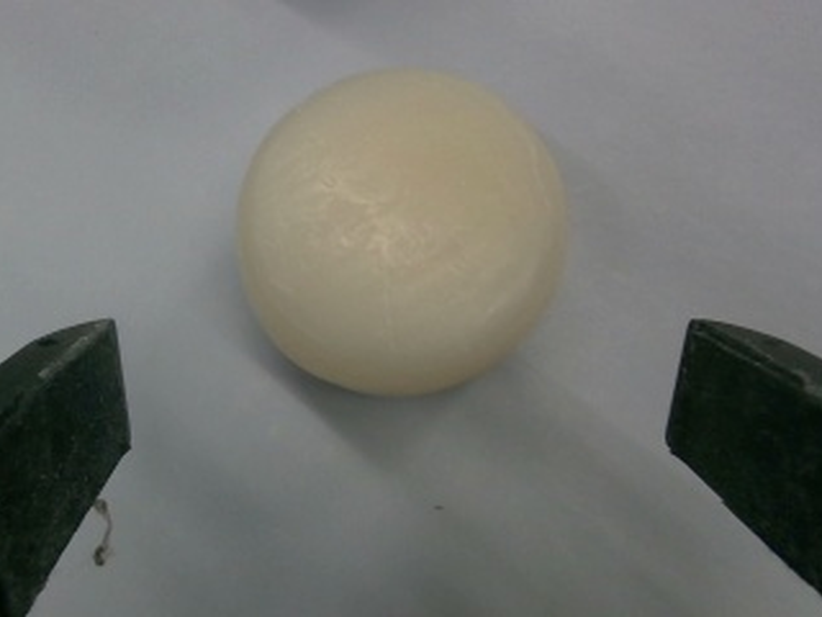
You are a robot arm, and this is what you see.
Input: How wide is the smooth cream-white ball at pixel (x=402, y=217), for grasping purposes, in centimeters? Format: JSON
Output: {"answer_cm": 6.3}
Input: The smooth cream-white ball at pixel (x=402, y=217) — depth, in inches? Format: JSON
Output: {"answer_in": 4.0}
